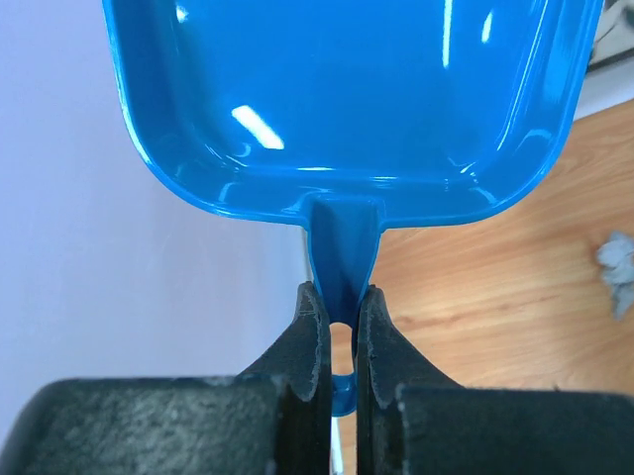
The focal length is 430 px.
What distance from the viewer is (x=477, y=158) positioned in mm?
125

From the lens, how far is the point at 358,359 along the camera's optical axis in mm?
83

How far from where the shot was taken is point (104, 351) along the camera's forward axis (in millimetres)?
379

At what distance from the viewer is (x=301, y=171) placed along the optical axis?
0.429ft

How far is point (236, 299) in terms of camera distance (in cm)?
51.6

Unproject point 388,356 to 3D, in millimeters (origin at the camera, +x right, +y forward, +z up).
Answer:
(14, 83, -24)

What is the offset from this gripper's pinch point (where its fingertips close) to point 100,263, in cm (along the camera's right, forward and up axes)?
(-20.3, 24.9, -0.5)

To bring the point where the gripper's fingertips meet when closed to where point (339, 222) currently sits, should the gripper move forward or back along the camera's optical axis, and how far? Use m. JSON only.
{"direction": "back", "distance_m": 0.029}

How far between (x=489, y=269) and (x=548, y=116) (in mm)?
370

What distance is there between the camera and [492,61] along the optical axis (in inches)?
4.43

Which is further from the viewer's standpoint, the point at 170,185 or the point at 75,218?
the point at 75,218

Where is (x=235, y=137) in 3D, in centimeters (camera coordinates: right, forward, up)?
(-2.4, 12.9, 3.0)

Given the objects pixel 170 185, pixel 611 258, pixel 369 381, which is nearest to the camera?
pixel 369 381

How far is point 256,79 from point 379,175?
0.045m

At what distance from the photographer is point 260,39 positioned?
11.6cm

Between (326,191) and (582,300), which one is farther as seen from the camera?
(582,300)

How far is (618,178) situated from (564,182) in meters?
0.048

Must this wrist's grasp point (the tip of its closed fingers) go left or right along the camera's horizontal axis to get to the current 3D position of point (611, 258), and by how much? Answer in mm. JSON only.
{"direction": "right", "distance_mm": 260}

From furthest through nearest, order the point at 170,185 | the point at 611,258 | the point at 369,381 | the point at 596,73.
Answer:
the point at 596,73, the point at 611,258, the point at 170,185, the point at 369,381

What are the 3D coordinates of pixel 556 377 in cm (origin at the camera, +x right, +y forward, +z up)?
(23.2, 39.3, -13.6)

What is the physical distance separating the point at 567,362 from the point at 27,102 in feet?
1.777

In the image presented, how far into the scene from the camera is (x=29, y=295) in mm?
345

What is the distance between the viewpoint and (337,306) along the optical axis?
0.119 m

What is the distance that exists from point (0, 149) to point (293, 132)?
337 mm

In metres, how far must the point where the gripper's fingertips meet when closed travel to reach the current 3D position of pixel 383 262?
0.381
